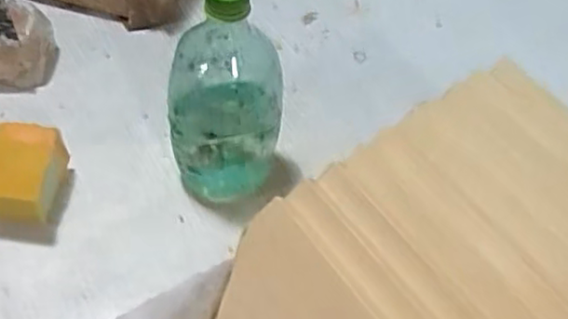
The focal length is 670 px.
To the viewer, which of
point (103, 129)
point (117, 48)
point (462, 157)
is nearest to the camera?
point (462, 157)

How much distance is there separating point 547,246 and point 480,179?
5.5cm

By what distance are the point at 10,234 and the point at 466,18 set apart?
52.0 cm

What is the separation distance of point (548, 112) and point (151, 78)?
0.348m

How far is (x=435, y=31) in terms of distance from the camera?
2.396ft

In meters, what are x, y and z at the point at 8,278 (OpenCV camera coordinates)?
(-0.213, 0.092, 0.514)

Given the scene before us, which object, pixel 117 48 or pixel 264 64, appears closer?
pixel 264 64

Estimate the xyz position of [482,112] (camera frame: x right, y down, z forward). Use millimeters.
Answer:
(136, -33, 474)

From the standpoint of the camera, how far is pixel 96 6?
0.689m

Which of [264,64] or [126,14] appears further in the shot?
[126,14]

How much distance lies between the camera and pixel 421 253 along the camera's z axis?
1.368ft

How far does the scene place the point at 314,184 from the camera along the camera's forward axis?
430mm

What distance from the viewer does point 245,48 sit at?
0.480 m

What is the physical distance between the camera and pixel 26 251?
53.0cm

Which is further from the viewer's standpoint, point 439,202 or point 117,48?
point 117,48

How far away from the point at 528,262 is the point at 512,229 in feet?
0.073

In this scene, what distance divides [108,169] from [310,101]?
0.207 m

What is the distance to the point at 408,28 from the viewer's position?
725 millimetres

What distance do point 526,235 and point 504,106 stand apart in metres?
0.096

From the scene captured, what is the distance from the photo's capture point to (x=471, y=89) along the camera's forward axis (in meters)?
0.485

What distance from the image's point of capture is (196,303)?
1.360ft

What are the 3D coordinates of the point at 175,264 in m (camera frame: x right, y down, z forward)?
(-0.086, 0.082, 0.533)

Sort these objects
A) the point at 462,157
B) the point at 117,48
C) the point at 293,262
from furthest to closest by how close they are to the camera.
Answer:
the point at 117,48 → the point at 462,157 → the point at 293,262
